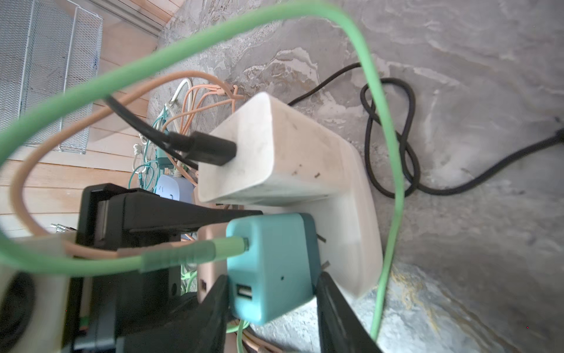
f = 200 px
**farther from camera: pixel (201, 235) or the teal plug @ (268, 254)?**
Pixel (201, 235) is the farther one.

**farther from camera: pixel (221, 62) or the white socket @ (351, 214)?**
Pixel (221, 62) is the farther one.

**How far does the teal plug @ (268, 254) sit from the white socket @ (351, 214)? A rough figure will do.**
They're about 5 centimeters apart.

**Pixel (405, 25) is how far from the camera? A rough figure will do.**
Roughly 12 centimeters.

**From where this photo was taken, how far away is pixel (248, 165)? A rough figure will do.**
The camera is 7 centimeters from pixel (248, 165).

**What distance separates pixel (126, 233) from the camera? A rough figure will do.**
11 centimeters, roughly.

